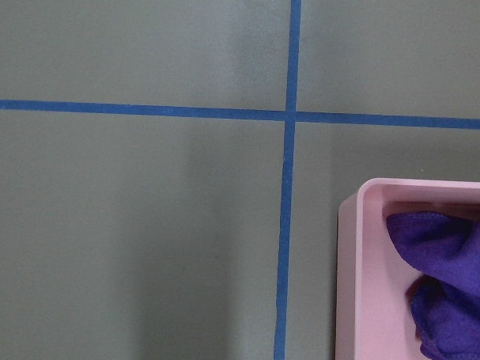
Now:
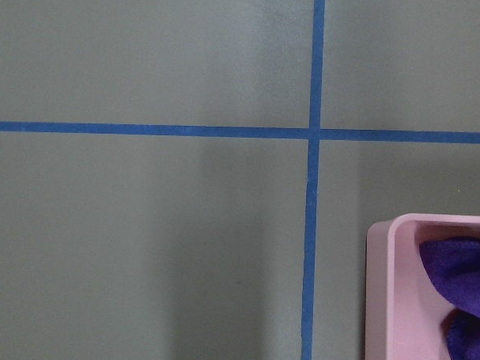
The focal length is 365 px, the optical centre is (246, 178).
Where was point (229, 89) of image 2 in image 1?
[210, 72]
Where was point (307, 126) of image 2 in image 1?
[283, 108]
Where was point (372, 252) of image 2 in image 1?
[343, 223]
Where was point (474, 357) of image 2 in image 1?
[435, 319]
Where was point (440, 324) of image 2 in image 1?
[405, 293]
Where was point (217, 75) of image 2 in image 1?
[198, 59]
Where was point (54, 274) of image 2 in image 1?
[31, 250]
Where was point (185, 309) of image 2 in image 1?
[164, 284]
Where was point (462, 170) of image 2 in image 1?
[424, 151]
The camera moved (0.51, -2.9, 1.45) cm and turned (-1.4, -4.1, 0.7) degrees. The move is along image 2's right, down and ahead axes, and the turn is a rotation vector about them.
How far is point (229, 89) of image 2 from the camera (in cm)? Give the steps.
Match in image 1: (210, 72)
Lens distortion: small
With the camera's turn undone = (210, 72) rotated by (1.4, 4.1, -0.7) degrees = (235, 63)
Parallax in y = 63 - 89 = -26 px
Pixels from centre = 63 - 178 = -115 px
Depth = (focal length * move down - pixels from centre * move ahead) / parallax = (365 * (-2.9) - (-115) * 1.45) / (-26) = (-1058.5 - (-166.75)) / (-26) = -891.75 / (-26) = 34.3 cm
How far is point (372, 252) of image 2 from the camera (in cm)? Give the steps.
Match in image 1: (343, 223)
Lens distortion: small
With the camera's turn undone = (343, 223) rotated by (1.4, 4.1, -0.7) degrees = (372, 213)
Parallax in y = 213 - 252 = -39 px
Pixels from centre = 213 - 178 = 35 px
Depth = (focal length * move down - pixels from centre * move ahead) / parallax = (365 * (-2.9) - 35 * 1.45) / (-39) = (-1058.5 - 50.75) / (-39) = -1109.25 / (-39) = 28.4 cm
